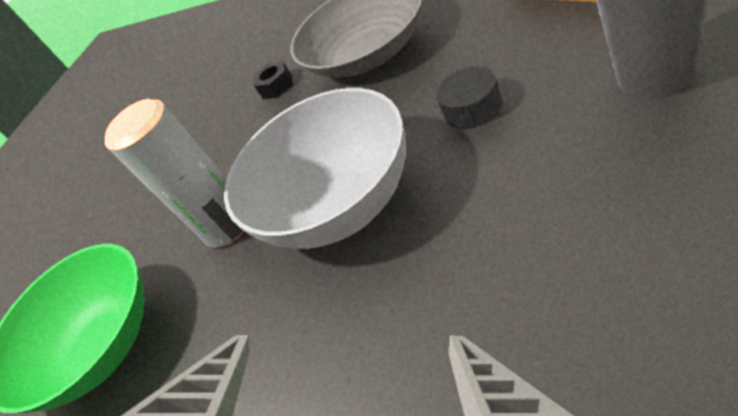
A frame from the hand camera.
Distance of the can located at <174, 169> from the lens in inches?
17.1
Distance of the cap located at <469, 97> from the lens in inches?
18.1
Distance of the nut located at <275, 84> from the lens in inches?
24.3
Distance of pixel <566, 299> from the lens in inches?
13.5
Distance of pixel <438, 145> from the lens in inches?
18.7
Distance of the bowl located at <319, 170> from the lens in inches?
19.9
